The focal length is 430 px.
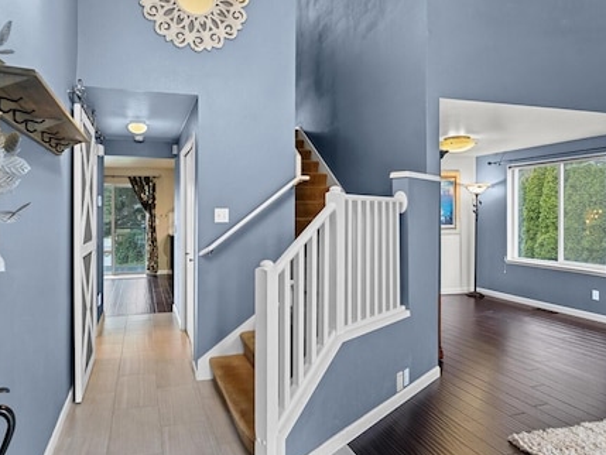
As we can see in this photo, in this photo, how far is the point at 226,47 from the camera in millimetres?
3570

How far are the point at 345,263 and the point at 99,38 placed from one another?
8.44ft

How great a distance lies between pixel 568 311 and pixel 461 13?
14.2ft

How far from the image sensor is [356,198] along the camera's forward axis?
271 cm

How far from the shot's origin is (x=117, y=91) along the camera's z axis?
3.34 meters

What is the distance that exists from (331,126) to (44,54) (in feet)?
11.9

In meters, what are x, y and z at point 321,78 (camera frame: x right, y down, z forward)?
(0.22, -1.93, 5.65)

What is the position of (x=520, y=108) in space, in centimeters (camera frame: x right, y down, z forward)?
(201, -112, 429)

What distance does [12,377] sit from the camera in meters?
1.61

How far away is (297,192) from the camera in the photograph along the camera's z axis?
5090 millimetres

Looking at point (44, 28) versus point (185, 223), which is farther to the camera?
point (185, 223)

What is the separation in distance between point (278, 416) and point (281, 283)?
657 mm

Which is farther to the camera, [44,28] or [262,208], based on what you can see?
[262,208]

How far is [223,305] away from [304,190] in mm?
1921

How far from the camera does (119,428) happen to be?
2620 millimetres

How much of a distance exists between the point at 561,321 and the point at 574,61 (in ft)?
10.2

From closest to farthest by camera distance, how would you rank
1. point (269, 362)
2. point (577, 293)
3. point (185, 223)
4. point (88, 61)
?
point (269, 362), point (88, 61), point (185, 223), point (577, 293)

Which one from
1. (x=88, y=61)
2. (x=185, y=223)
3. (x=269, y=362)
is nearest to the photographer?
(x=269, y=362)

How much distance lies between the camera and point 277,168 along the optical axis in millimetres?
3757

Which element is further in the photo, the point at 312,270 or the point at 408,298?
the point at 408,298

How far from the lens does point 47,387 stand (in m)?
2.20

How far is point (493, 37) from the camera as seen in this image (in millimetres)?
4070

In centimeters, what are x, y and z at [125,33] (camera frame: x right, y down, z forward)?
(-142, -154, 330)
